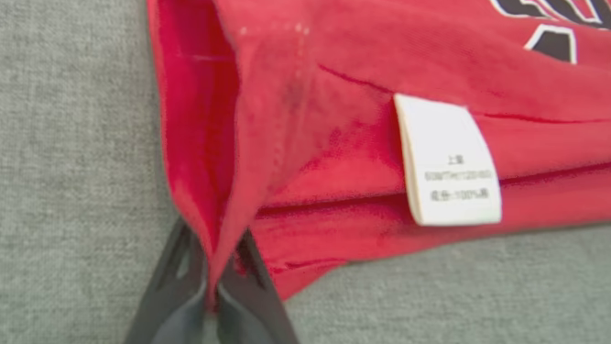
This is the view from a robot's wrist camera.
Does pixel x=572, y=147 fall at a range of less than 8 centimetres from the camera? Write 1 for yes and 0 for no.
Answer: 0
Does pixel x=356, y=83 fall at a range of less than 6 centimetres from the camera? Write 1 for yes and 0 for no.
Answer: 0
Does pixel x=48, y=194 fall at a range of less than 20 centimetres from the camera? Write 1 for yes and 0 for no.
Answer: 1
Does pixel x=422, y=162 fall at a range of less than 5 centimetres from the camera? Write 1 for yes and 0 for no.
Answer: 0
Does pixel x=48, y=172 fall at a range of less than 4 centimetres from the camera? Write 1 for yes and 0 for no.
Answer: 0
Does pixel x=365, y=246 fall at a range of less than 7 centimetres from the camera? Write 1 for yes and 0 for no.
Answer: 0
